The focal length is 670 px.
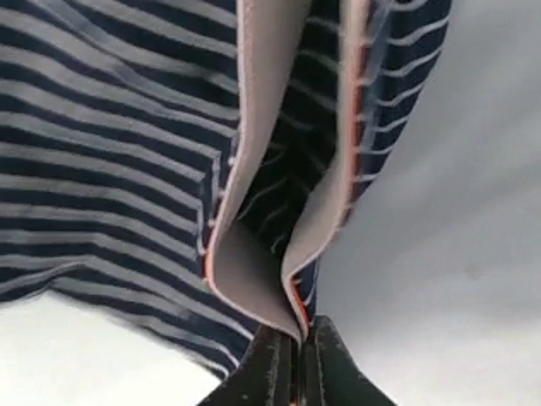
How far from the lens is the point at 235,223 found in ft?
0.449

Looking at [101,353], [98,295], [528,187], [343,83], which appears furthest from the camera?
[101,353]

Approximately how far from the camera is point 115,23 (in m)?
0.124

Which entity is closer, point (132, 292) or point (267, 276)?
point (267, 276)

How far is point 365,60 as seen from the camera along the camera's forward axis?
11.0cm

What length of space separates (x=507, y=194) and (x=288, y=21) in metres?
0.061

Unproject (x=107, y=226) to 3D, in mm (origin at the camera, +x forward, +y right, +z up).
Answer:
(149, -36, -5)

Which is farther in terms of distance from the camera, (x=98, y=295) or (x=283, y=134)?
(x=98, y=295)

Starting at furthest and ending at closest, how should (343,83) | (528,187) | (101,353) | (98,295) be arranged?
1. (101,353)
2. (98,295)
3. (528,187)
4. (343,83)

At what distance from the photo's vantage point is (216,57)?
0.127 m

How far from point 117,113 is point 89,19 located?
0.062 feet

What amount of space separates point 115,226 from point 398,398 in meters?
0.083

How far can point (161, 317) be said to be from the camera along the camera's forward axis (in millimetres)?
160

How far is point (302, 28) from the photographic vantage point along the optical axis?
0.385 ft

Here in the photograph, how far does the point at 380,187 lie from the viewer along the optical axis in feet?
0.475

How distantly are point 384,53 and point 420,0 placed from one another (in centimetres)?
1.1

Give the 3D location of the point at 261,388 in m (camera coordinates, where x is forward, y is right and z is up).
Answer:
(0.097, -0.001, -0.027)

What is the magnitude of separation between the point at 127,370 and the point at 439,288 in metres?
0.087

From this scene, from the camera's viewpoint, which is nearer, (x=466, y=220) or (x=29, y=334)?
(x=466, y=220)

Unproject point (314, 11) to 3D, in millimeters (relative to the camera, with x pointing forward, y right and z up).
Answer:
(116, 8, 32)

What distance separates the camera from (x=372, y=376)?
0.546 ft

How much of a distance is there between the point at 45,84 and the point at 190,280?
0.052m

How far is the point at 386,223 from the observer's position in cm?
14.8
